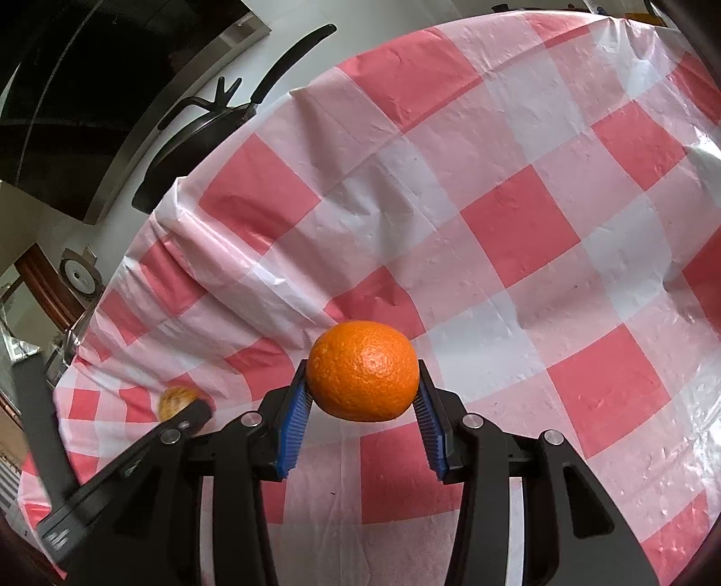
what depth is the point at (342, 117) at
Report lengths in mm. 114 millimeters from the camera.
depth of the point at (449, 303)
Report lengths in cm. Approximately 16.6 centimeters.
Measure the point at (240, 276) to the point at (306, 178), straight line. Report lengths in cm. About 7.1 centimeters.
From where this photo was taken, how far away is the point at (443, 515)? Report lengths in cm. It's about 9.4 centimeters away.
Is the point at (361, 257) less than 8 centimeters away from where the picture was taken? no
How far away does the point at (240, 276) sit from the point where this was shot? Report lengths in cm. The point at (240, 276) sits about 15.8 centimeters away.
